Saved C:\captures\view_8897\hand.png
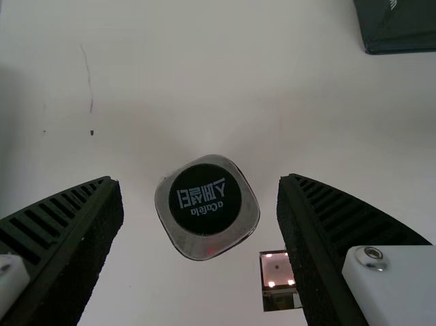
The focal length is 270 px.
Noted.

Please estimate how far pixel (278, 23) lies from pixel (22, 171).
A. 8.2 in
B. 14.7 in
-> B
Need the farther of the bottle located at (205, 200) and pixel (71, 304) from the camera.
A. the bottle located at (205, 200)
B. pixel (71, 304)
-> A
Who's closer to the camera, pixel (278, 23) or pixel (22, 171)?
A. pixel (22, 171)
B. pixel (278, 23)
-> A
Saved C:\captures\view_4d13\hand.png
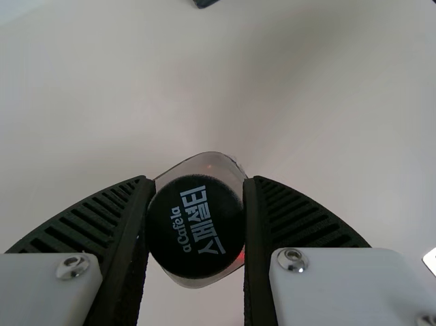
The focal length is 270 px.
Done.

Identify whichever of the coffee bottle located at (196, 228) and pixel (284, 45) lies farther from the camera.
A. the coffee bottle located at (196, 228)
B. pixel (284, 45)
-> B
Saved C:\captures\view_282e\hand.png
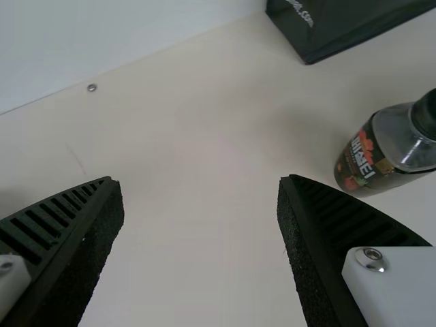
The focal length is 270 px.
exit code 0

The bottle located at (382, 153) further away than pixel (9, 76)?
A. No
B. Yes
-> A
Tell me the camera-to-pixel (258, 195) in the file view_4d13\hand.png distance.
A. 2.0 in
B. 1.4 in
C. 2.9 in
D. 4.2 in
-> D
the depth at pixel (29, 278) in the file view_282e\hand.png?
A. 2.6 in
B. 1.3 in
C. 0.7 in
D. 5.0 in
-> A
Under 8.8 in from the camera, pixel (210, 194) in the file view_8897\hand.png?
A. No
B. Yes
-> B
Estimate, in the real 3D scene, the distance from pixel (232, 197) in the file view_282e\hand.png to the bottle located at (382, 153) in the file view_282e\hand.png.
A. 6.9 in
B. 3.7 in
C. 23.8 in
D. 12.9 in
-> A
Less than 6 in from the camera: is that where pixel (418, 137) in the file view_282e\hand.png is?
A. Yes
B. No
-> B
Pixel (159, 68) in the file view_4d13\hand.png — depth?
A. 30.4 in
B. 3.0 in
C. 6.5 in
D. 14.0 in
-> D
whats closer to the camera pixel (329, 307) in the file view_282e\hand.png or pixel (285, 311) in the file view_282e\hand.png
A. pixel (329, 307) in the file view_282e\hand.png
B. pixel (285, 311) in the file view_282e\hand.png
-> A
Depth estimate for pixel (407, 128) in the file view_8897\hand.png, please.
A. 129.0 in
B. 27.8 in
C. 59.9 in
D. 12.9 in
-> D
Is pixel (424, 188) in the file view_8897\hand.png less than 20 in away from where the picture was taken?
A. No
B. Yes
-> B
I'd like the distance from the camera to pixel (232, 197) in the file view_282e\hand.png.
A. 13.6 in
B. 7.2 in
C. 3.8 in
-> A
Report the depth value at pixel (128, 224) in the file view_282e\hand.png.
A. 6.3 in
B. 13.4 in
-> B
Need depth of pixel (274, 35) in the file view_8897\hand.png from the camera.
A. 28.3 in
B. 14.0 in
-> B
